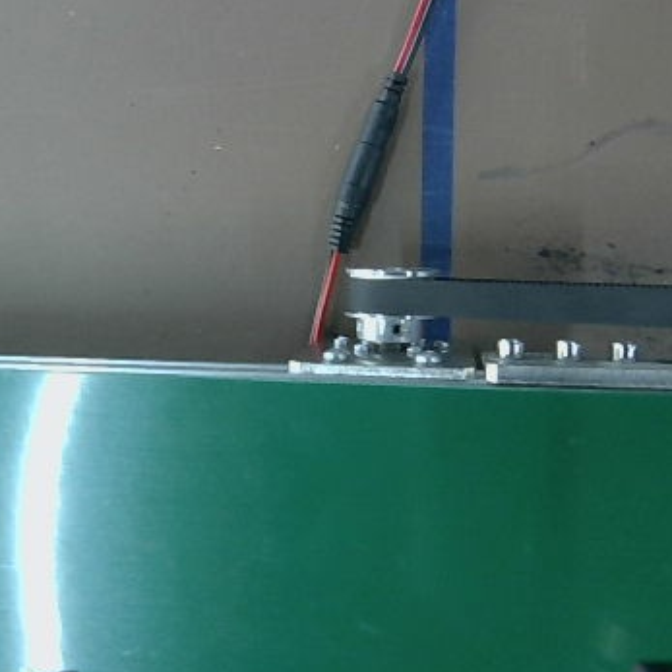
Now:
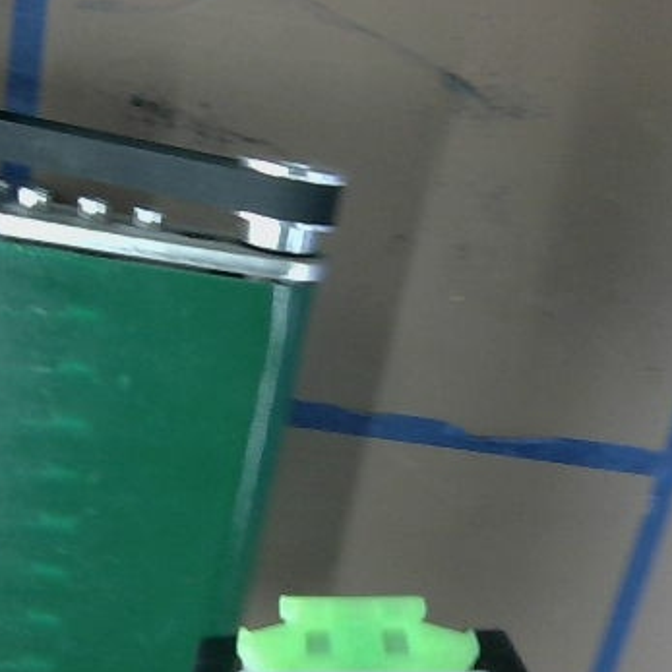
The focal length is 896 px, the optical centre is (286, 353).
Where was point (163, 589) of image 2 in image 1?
out of view
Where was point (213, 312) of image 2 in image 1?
out of view
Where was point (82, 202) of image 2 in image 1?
[559, 345]
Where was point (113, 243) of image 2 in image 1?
[605, 377]
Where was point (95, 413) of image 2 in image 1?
[597, 551]
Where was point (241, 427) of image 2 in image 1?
out of view
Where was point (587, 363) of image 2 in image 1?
out of view
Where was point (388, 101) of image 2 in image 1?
out of view
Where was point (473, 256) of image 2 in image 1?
out of view
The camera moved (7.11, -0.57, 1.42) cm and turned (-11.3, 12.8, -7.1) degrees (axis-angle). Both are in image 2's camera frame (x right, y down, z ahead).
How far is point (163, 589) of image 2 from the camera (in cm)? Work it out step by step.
Same point in image 1: out of view, so can't triangulate
Depth ≈ 24.7 cm
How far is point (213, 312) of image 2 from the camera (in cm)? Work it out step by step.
Same point in image 1: out of view, so can't triangulate
Depth ≈ 22.4 cm
